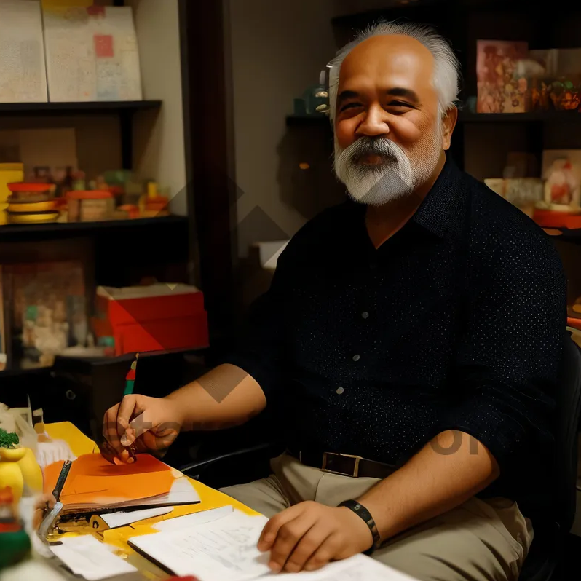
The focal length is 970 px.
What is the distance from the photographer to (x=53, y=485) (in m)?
1.75

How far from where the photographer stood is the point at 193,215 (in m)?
3.39

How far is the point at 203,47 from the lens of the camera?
345 centimetres

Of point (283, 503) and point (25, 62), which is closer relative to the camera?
point (283, 503)

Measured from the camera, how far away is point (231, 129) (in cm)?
341

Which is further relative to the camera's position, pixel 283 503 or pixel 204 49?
pixel 204 49

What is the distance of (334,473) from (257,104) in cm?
190

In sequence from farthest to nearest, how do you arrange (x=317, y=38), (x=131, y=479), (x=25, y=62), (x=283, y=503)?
(x=317, y=38)
(x=25, y=62)
(x=283, y=503)
(x=131, y=479)

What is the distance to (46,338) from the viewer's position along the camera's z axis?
3321 millimetres

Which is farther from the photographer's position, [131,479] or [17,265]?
[17,265]

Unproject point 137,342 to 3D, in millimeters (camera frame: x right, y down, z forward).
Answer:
(-517, 176, 3290)

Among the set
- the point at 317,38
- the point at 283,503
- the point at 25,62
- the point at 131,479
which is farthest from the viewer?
the point at 317,38

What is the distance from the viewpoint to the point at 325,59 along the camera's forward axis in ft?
12.4

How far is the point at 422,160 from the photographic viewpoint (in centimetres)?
219

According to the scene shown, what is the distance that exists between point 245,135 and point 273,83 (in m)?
0.23

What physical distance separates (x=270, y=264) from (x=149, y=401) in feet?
4.48

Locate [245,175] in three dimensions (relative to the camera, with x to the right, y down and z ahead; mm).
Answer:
(-165, -424, 3587)

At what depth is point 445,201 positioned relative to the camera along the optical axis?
2.18 meters

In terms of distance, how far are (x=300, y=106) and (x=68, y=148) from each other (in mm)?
877

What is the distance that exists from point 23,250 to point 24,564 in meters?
2.56

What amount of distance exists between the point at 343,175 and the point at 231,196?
1213 millimetres

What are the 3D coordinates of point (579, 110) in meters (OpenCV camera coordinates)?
(0.86, -0.54, 2.90)

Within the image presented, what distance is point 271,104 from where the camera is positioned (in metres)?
3.67
